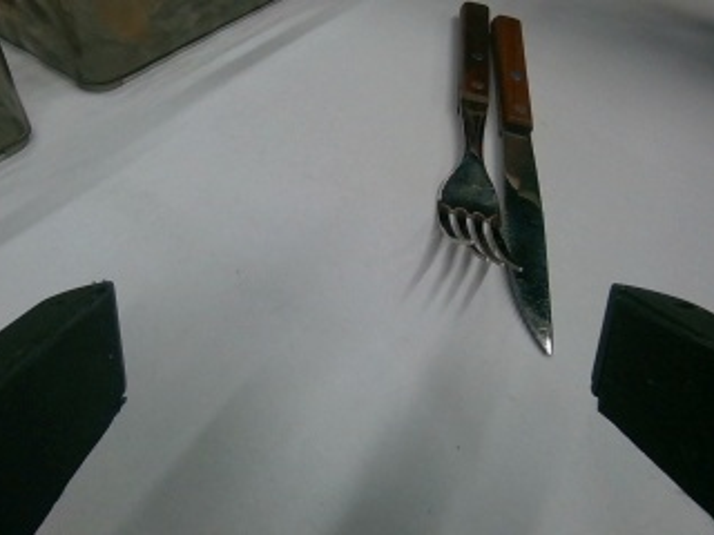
### How far away from the viewer does the wooden-handled knife located at column 520, row 190 sit? Use mm.
193

### Tell me: the wooden-handled fork located at column 469, row 146 or the point at column 538, row 393, which is nearer the camera?
point at column 538, row 393

### I want to know how far the point at column 235, row 239 is from the camera. Use mm.
157

### Is the point at column 409, row 67 located more distant from the camera compared to the point at column 166, row 411? Write 1 for yes and 0 for no.
1

